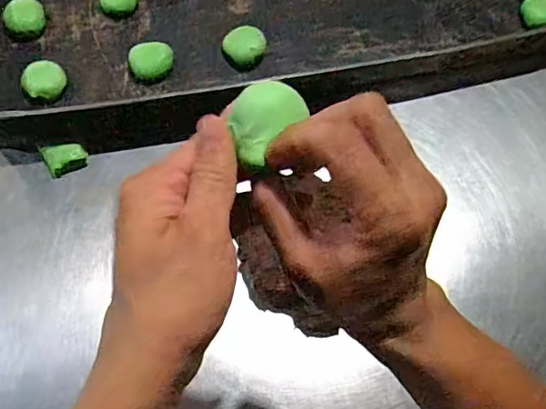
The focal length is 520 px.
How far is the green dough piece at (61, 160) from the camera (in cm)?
61.3
